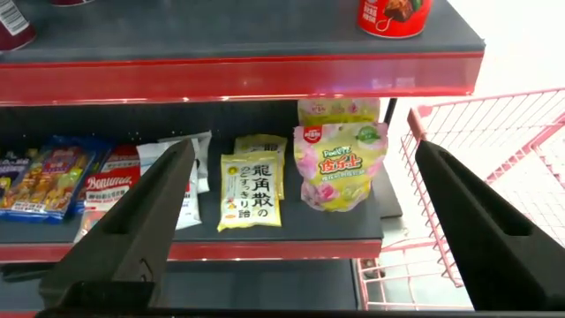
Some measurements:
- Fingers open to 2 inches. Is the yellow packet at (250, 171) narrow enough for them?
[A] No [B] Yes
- [A] No
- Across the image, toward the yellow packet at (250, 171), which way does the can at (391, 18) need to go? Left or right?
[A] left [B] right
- [A] left
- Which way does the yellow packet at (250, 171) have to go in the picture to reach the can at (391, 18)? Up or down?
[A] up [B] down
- [A] up
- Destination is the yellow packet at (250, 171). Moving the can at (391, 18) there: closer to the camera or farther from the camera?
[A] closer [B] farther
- [B] farther
